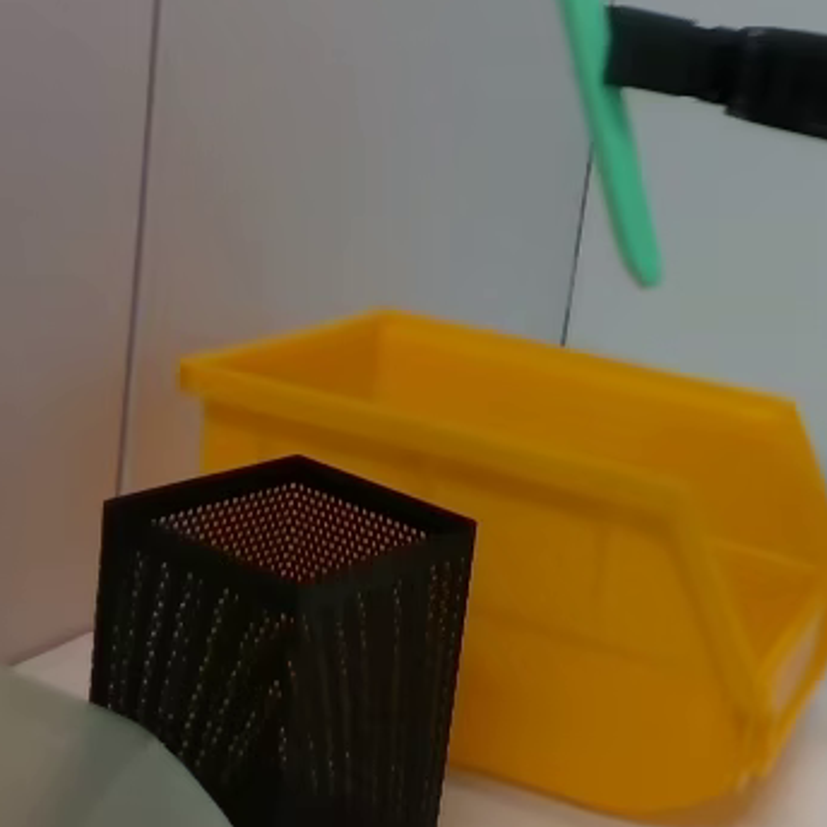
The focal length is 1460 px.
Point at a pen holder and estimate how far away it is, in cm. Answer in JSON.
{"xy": [282, 599], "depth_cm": 35.3}
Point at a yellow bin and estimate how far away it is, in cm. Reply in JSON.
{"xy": [659, 575], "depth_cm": 44.5}
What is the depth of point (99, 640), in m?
0.39
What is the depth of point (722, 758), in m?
0.45
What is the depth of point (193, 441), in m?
0.59
